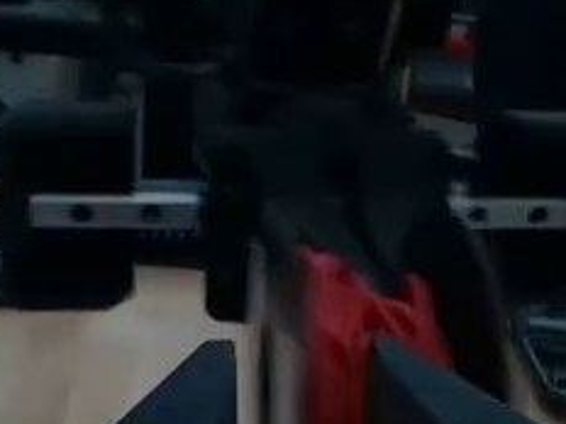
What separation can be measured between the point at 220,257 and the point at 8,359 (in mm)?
396

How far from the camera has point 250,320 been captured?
0.230m

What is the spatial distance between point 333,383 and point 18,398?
0.449m

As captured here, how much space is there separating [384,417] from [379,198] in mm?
122

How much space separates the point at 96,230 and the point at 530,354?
0.473 m

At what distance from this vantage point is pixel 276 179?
216mm

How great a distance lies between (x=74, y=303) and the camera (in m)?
0.239

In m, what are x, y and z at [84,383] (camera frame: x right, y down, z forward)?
(-0.142, 0.122, 0.551)

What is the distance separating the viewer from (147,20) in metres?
1.044

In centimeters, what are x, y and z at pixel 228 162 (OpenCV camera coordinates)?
(-1.6, -1.4, 22.1)

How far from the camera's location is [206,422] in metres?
0.076

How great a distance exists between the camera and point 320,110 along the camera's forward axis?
247 millimetres

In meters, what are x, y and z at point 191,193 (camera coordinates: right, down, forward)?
(-0.028, -0.005, 0.242)

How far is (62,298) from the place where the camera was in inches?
9.36

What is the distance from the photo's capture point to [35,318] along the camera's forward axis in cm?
61.6

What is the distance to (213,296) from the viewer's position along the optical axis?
0.766 feet
